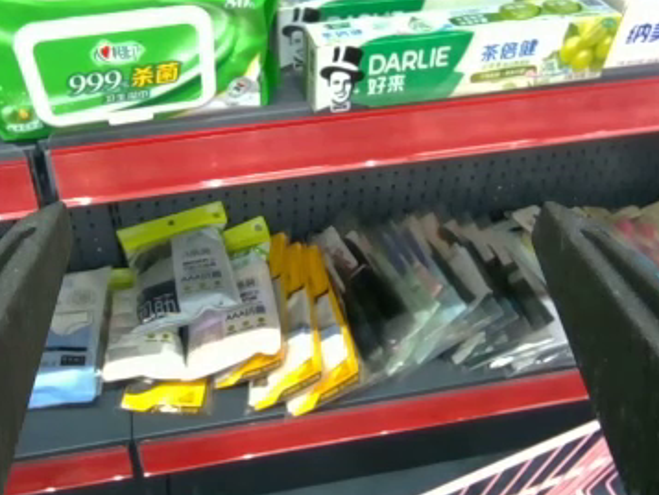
Tell me the distance from the viewpoint to the spot at (106, 475). [centimetres] Just the number.

79.1

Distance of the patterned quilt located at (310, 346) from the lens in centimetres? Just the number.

Patterned quilt not found

Camera-to-spot at (425, 259) range in centimetres? Just the number.

91.7

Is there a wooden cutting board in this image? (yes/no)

No

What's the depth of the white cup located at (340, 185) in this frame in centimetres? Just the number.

Not in frame

Find a green wipes pack and give the pixel.

(107, 34)

